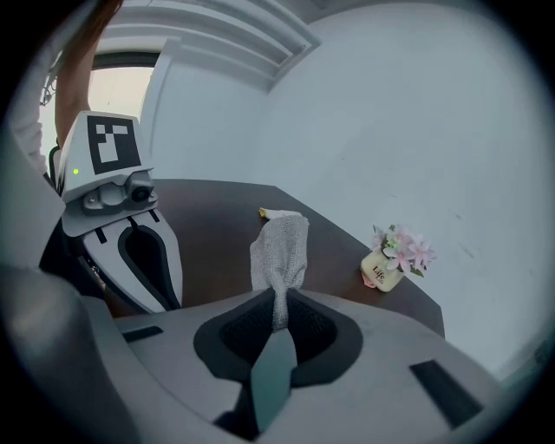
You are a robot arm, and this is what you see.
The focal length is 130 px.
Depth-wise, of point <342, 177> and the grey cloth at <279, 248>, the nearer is the grey cloth at <279, 248>.
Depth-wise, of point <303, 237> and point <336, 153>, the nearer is point <303, 237>.
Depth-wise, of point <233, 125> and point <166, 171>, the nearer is point <166, 171>.
